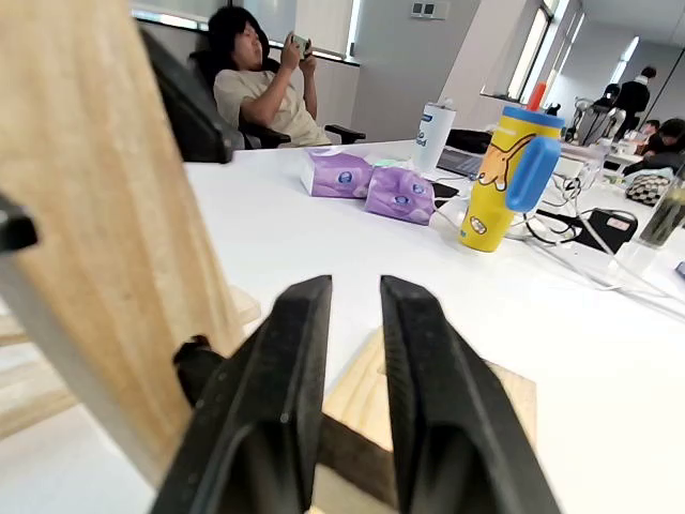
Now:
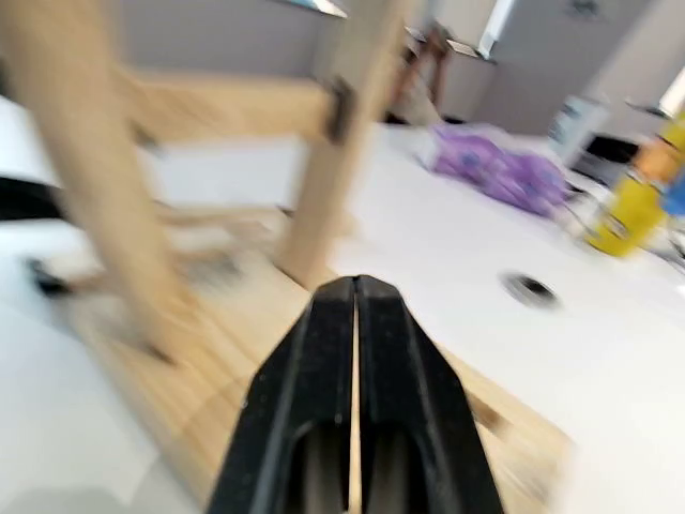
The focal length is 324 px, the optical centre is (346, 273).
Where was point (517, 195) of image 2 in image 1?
[394, 208]
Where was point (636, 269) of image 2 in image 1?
[500, 258]
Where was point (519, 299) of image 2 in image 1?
hidden
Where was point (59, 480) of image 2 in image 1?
out of view
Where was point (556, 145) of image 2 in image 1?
[422, 149]
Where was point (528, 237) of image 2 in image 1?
[408, 249]
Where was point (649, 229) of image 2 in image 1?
[503, 223]
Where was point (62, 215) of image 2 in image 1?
out of view
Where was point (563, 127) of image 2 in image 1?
[424, 132]
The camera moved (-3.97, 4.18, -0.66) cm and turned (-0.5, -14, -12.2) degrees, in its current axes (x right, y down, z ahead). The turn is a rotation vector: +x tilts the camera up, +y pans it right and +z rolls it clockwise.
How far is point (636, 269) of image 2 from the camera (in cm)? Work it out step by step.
In image 1: (500, 258)
Lens distortion: small
Without the rotation = (500, 258) rotated by (0.5, 14, 12.2) degrees = (612, 300)
Parallax in y = 300 - 269 = 31 px
Pixels from centre = 300 - 273 = 27 px
Depth = (focal length * move down - pixels from centre * move ahead) / parallax = (324 * 4.18 - 27 * (-0.66)) / 31 = (1354.32 - (-17.82)) / 31 = 1372.14 / 31 = 44.3 cm
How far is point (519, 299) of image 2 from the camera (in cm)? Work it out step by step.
In image 1: hidden, so can't triangulate
Depth ≈ 30.4 cm
